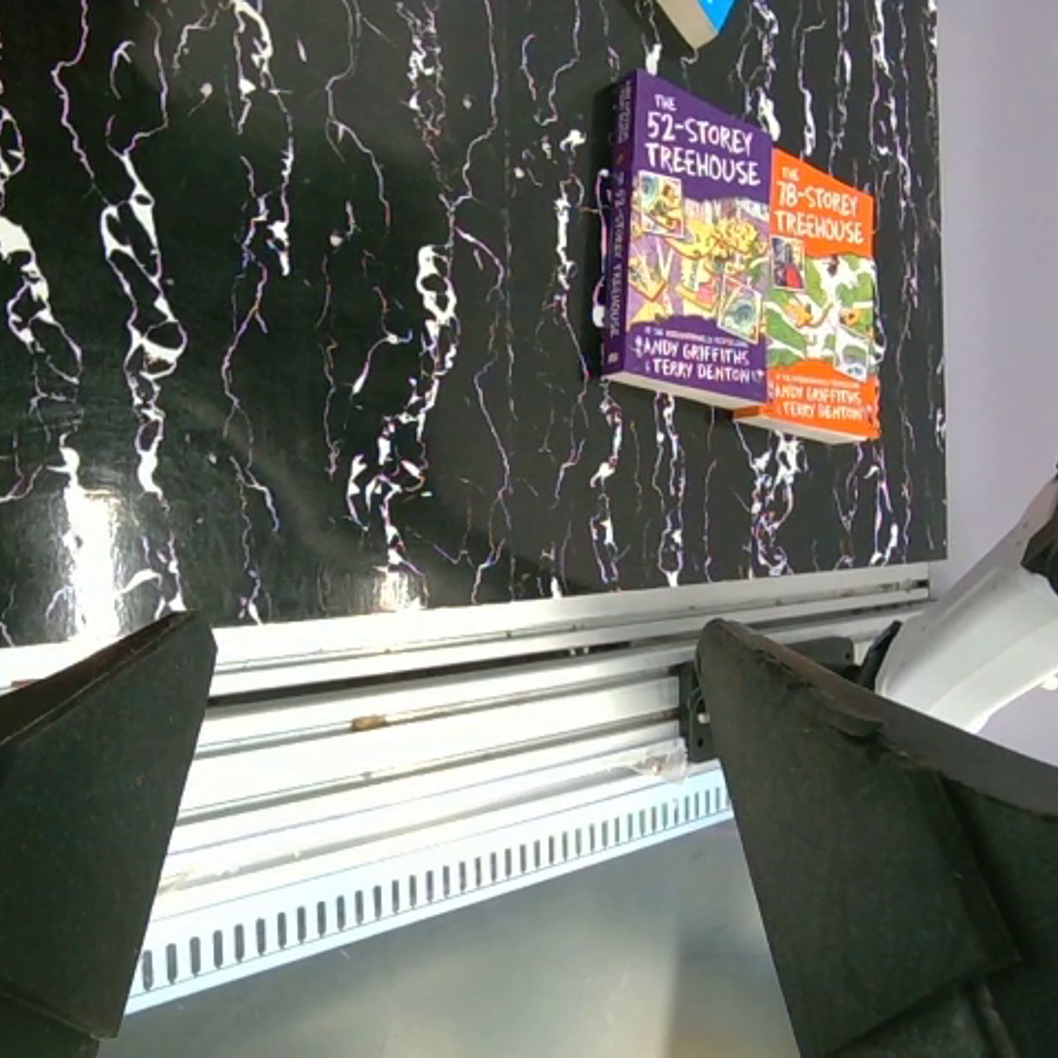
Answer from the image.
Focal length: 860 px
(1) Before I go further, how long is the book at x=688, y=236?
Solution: 20.0 centimetres
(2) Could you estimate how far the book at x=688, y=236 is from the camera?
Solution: 56.6 centimetres
